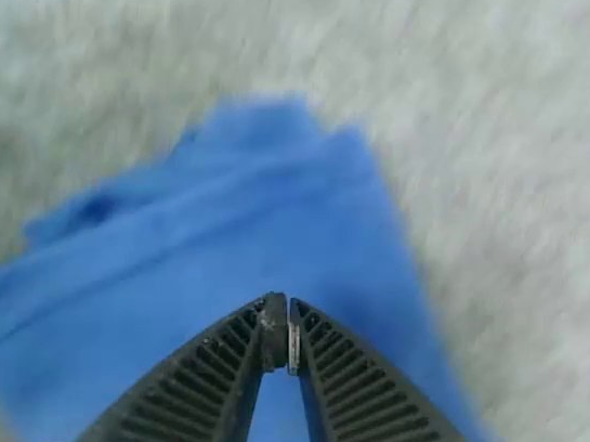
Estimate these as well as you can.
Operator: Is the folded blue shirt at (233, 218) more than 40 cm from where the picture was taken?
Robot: nope
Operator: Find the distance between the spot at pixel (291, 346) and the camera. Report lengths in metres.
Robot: about 0.120 m
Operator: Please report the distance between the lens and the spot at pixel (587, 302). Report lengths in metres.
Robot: about 0.227 m
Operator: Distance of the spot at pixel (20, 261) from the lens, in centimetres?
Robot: about 17.9 cm
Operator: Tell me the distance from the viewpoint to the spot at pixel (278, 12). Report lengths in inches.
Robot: about 7.9 in
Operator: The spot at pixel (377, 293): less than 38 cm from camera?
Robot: yep
